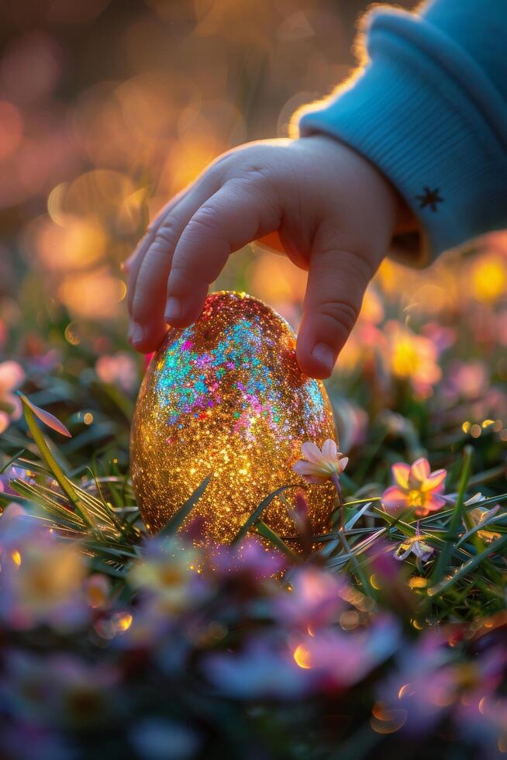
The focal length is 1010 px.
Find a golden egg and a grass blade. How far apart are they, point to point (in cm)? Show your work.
Golden egg: pixel (228, 422), depth ≈ 28.4 cm
Grass blade: pixel (53, 462), depth ≈ 27.8 cm
Gap in the image plane ≈ 4.9 cm
Depth gap = 28.4 - 27.8 = 0.6 cm
Total distance = √(gap in the image plane² + depth gap²) = √(4.9² + 0.6²) = 4.9 cm
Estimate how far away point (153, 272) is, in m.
0.302
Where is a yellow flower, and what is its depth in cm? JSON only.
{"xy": [415, 488], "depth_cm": 28.1}
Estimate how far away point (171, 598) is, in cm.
21.7
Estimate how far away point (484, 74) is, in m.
0.345
